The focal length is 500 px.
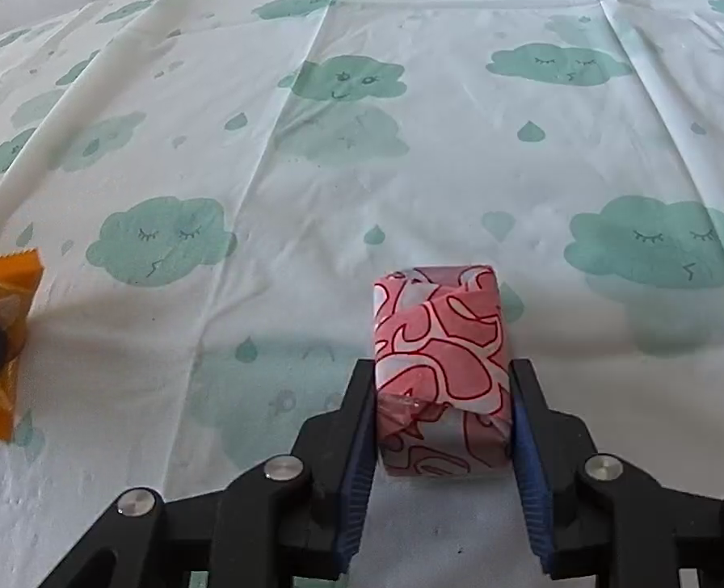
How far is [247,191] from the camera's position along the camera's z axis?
0.191 metres

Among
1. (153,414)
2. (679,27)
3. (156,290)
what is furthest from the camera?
(679,27)

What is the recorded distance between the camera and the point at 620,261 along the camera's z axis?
0.471 ft

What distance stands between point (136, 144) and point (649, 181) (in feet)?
0.781

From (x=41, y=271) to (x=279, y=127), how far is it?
0.120 metres

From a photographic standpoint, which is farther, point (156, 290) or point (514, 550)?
point (156, 290)

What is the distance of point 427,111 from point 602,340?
0.125 meters

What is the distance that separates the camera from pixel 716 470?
10.1 centimetres

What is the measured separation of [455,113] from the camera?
0.655 ft

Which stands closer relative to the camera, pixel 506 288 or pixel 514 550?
pixel 514 550

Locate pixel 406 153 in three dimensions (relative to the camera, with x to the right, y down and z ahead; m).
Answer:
(0.017, -0.055, 0.189)

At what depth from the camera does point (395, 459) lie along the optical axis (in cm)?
10.7

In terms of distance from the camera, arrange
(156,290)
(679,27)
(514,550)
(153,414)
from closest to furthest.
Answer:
(514,550), (153,414), (156,290), (679,27)

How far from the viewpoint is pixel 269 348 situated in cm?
14.8

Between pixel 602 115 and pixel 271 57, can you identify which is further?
pixel 271 57

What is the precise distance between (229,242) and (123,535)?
0.411 ft

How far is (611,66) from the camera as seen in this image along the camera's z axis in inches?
8.20

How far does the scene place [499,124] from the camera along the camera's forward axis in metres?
0.191

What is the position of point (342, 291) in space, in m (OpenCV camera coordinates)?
(-0.006, -0.001, 0.156)

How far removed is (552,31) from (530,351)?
0.202m

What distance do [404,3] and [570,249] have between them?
218mm

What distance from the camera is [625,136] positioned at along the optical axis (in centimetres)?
17.7

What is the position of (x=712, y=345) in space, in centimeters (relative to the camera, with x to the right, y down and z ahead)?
(10.2, 1.8, 12.0)
